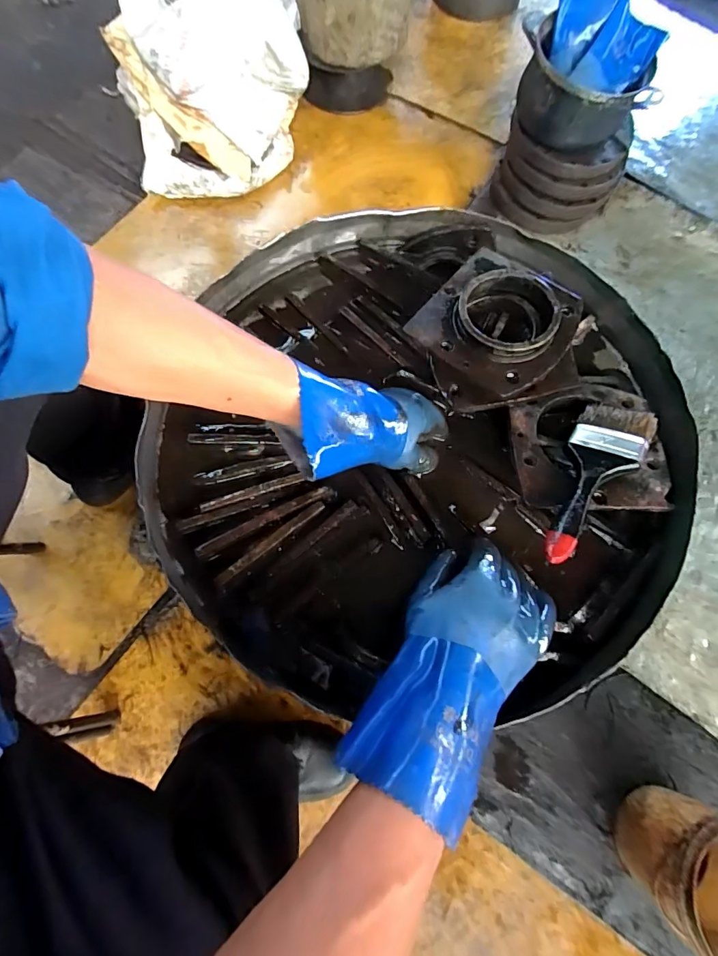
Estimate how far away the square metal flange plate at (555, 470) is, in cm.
46.6
